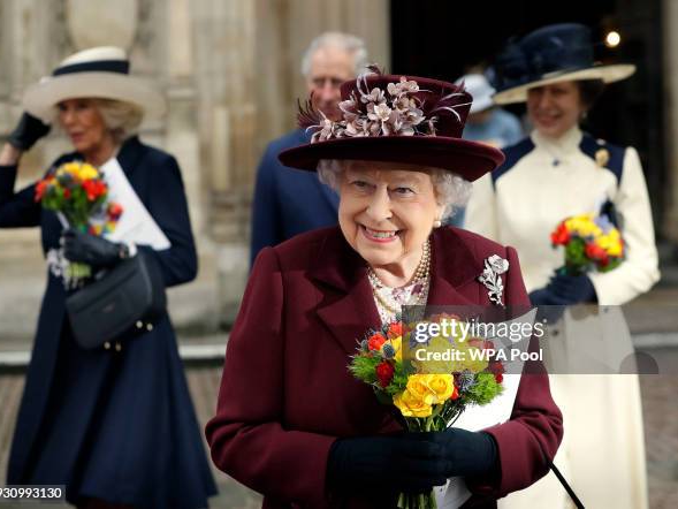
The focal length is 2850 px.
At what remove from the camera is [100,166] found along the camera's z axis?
1082cm

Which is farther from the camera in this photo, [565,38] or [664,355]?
[565,38]

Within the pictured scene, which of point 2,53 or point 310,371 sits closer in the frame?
point 310,371

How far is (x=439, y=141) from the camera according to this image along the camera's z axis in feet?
18.1

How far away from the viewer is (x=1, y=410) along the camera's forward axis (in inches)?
698

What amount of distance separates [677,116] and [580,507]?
2293 centimetres

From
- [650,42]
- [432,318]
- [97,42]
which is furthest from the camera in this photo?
[650,42]

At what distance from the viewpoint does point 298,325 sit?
5609mm

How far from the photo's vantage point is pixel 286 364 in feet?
18.3

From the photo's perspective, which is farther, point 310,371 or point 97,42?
point 97,42

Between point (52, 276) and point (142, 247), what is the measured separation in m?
0.36

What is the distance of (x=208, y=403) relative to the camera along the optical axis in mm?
17719

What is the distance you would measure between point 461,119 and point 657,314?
59.8ft

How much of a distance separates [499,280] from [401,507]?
80 centimetres

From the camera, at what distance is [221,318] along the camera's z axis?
23.8 metres

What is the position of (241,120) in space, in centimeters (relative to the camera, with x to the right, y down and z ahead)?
(-85, -116, 2466)

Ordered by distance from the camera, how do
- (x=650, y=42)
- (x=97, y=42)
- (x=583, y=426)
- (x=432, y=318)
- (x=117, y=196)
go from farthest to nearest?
1. (x=650, y=42)
2. (x=97, y=42)
3. (x=117, y=196)
4. (x=583, y=426)
5. (x=432, y=318)

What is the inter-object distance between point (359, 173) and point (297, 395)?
1.54 feet

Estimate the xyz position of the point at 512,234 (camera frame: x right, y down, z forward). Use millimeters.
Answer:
(573, -66, 9406)

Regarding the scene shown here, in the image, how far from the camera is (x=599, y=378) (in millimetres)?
8836

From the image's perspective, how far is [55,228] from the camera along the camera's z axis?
35.2 ft

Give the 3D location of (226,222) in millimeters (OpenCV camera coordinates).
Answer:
(-979, -275, 24750)

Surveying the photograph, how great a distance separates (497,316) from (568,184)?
417cm
